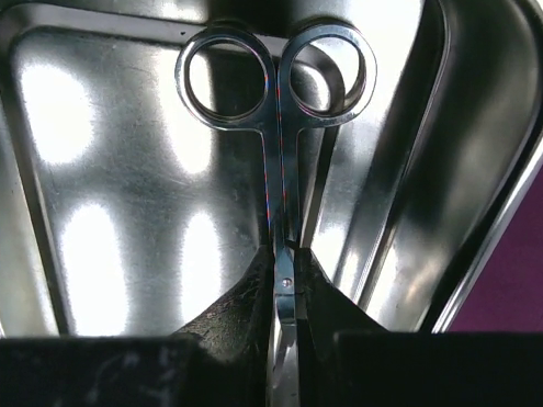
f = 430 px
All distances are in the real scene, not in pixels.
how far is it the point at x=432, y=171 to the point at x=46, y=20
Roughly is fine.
11 centimetres
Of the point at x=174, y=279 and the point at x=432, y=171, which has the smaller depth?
the point at x=432, y=171
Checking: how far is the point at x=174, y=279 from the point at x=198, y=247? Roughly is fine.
2 centimetres
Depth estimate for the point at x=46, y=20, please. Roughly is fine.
11 centimetres
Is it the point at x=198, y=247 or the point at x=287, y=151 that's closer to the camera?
the point at x=287, y=151
